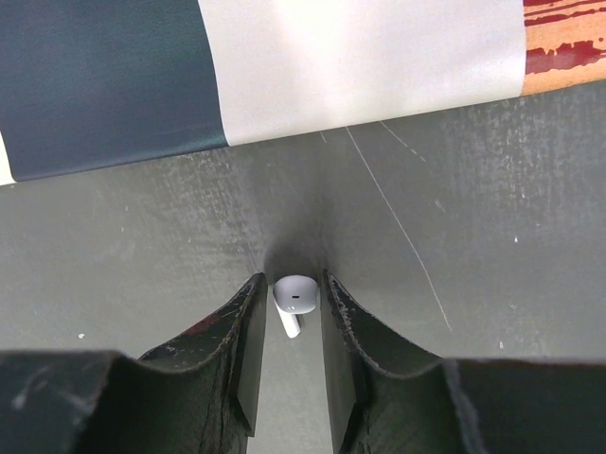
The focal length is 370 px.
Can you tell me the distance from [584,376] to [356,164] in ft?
0.34

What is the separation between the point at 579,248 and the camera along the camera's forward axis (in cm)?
13.1

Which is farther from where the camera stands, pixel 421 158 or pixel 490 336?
pixel 490 336

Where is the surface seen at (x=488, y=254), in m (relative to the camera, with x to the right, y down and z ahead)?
(0.069, 0.009, 0.137)

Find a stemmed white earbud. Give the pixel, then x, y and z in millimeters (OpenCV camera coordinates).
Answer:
(294, 296), at (-3, 26, 144)

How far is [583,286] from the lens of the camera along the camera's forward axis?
0.447 feet

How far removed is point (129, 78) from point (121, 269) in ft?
0.27

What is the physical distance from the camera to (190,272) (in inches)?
6.27

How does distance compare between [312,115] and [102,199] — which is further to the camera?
[102,199]

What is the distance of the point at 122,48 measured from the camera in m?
0.12

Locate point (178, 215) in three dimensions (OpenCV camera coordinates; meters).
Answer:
(-0.050, -0.006, 0.148)

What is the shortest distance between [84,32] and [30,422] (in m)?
0.13

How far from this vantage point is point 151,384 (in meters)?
0.04

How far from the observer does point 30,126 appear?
140mm

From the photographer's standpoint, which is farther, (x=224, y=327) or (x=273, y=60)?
(x=273, y=60)

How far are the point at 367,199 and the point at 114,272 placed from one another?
116 millimetres

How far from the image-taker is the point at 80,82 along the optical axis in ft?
0.43

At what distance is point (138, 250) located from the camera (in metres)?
0.16
